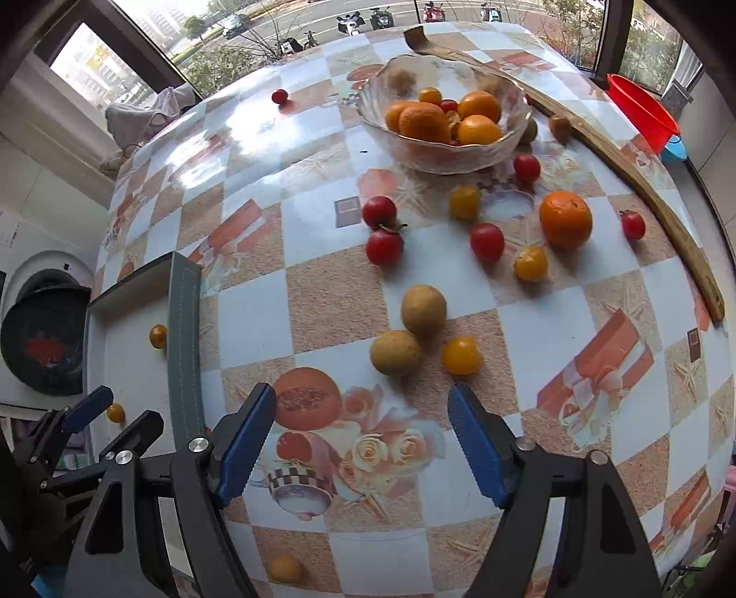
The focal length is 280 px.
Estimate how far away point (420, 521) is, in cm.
13.8
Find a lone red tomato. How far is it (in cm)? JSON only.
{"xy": [279, 96], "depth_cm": 25.2}
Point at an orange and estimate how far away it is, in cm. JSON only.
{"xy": [566, 220], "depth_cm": 12.9}
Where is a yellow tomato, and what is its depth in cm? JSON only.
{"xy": [461, 355], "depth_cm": 14.2}
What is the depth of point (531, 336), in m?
0.148
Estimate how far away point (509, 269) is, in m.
0.160
